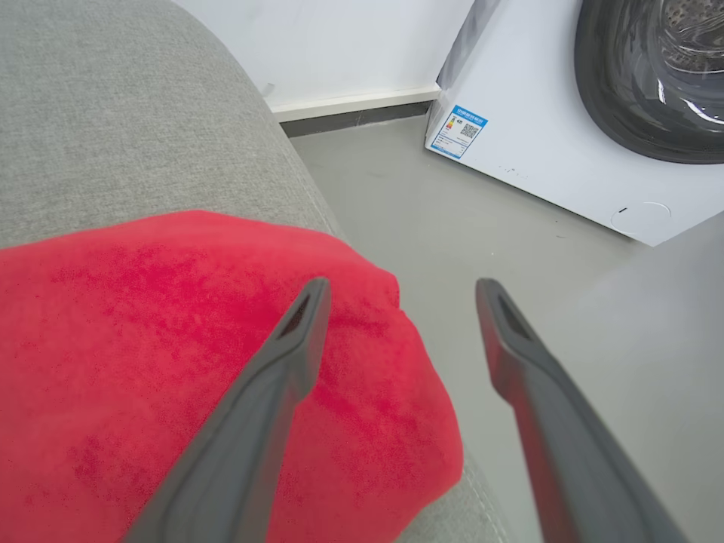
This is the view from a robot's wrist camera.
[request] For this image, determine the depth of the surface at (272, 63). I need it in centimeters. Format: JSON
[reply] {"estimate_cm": 51.5}
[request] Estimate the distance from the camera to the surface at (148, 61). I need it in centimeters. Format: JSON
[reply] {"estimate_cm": 21.9}
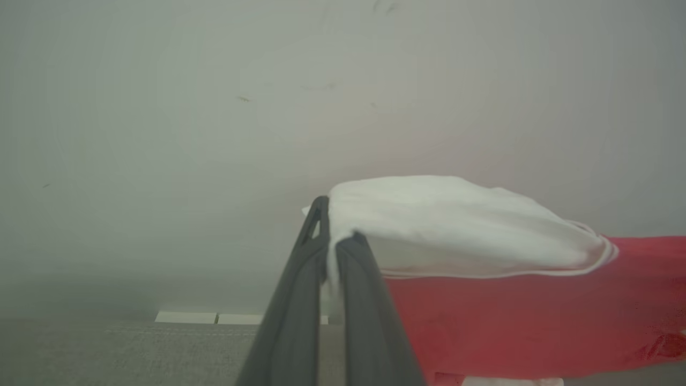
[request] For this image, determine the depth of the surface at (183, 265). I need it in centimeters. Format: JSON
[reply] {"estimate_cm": 33.1}
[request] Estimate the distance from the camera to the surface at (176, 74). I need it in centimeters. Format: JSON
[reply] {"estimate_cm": 22.5}
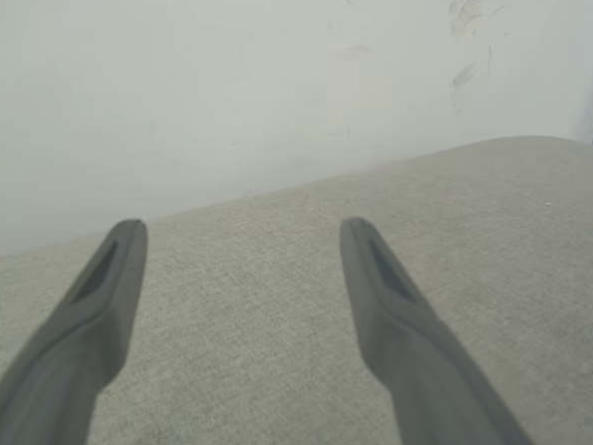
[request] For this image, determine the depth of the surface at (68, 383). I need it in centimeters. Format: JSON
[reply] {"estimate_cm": 6.5}
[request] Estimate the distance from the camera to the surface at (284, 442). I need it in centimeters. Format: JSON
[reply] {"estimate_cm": 17.1}
